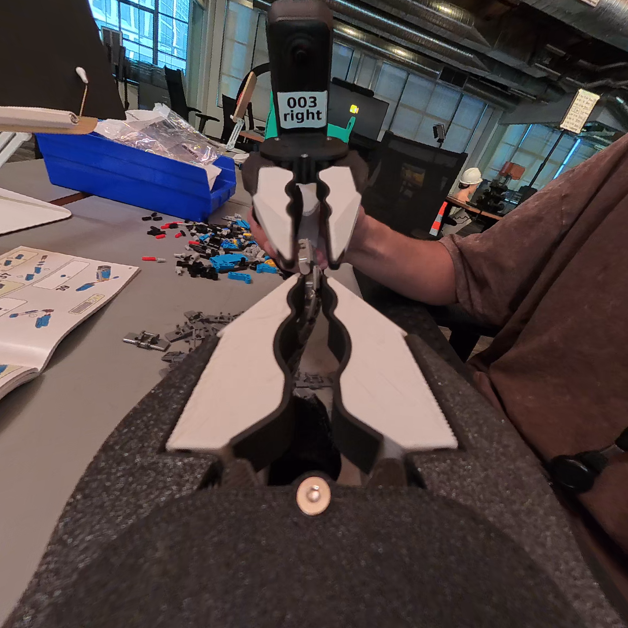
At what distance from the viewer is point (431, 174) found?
140.4 cm

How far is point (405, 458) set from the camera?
63mm

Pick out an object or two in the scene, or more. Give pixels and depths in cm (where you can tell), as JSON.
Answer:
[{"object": "short grey track chain", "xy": [308, 314]}, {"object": "blue bin", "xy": [129, 177], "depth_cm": 51.6}, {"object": "open booklet", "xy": [23, 306], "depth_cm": 26.1}]

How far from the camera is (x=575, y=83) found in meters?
4.350

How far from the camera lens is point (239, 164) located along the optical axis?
125.5 cm

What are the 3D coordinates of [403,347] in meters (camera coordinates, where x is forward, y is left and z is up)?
(0.090, -0.027, -0.010)

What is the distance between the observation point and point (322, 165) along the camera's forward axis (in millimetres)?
223

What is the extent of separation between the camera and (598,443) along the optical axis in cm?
28.3

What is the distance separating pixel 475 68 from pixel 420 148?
17.024ft

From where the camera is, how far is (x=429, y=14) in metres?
3.926

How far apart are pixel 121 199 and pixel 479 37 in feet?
19.087

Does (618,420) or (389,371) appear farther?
(618,420)

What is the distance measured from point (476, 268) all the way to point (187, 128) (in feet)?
2.034

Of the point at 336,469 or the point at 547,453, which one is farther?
the point at 547,453

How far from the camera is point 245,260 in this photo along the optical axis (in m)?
0.456

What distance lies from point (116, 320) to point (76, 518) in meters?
0.286

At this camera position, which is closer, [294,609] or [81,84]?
[294,609]

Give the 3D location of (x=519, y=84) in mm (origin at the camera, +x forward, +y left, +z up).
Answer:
(4805, -3486, 3882)
